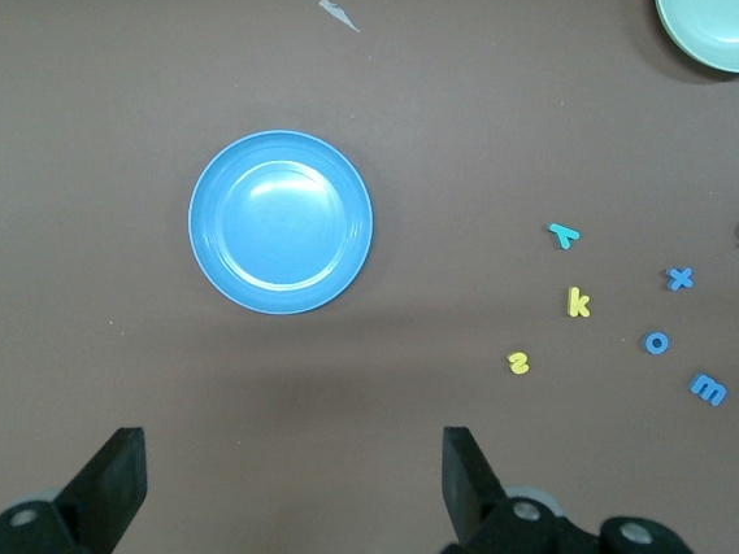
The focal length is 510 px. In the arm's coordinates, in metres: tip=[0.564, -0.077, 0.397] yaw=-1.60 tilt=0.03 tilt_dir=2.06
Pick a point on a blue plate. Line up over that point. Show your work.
Blue plate: at (281, 210)
Spot straight below the gripper: (327, 267)
Offset right in the picture: about -0.050 m
Offset up in the picture: about 0.064 m
Picture right, in the arm's axes = (cos(yaw), sin(yaw)) = (cos(-1.60), sin(-1.60)) = (-0.029, -1.000)
Picture up, in the arm's axes = (-sin(yaw), cos(yaw)) = (1.000, -0.029)
Move = offset right * picture right + offset up * picture up = -0.050 * (-0.029, -1.000) + 0.064 * (1.000, -0.029) = (0.065, 0.048) m
Goal = tip + move = (0.564, -0.077) + (0.065, 0.048) = (0.629, -0.029) m
Length of the move = sqrt(0.065^2 + 0.048^2) = 0.081 m
Already lined up (within 0.02 m)? 0.081 >= 0.02, so no
